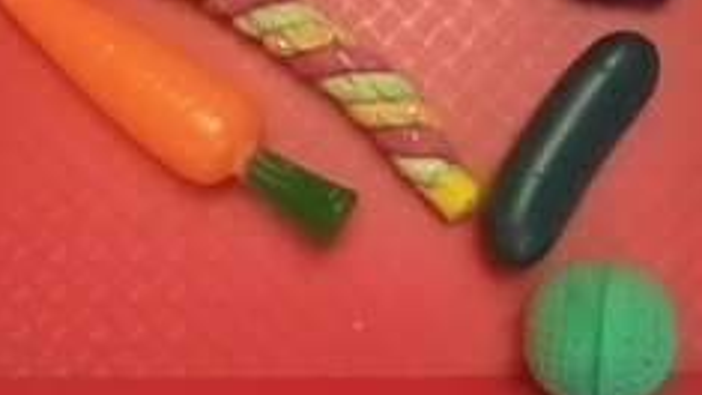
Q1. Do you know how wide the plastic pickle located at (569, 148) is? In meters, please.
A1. Width-wise, the plastic pickle located at (569, 148) comes in at 0.022 meters.

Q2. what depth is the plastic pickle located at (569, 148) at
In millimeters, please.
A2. The plastic pickle located at (569, 148) is at a depth of 263 millimeters.

